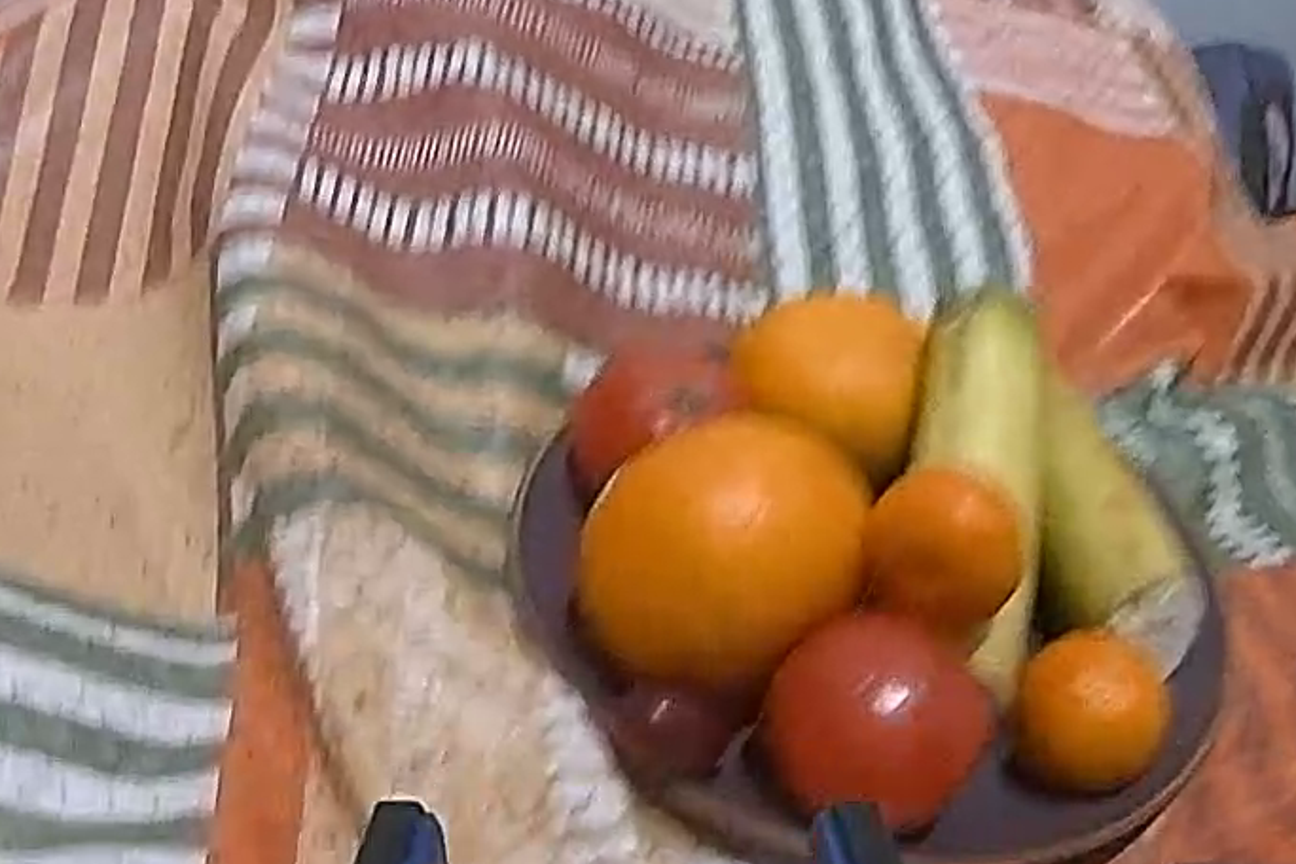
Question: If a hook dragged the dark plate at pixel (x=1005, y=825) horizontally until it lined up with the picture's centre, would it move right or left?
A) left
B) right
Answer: A

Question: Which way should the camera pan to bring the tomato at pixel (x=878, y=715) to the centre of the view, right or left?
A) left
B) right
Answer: B

